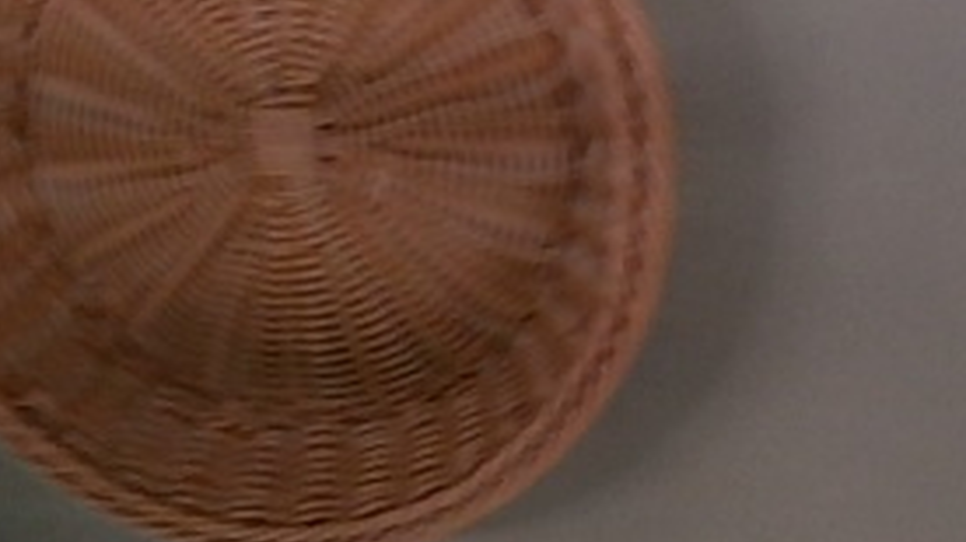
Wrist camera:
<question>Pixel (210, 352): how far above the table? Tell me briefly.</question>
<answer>Measured up from the table, pixel (210, 352) is at 16 millimeters.</answer>
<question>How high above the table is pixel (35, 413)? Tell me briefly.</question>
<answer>Measured up from the table, pixel (35, 413) is at 51 millimeters.</answer>
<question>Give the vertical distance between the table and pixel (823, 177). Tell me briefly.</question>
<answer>Pixel (823, 177) is 0 millimeters above the table.</answer>
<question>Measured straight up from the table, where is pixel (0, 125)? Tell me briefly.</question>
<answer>Pixel (0, 125) is 22 millimeters above the table.</answer>
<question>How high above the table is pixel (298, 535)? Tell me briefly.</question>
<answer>Relative to the table, the height of pixel (298, 535) is 58 millimeters.</answer>
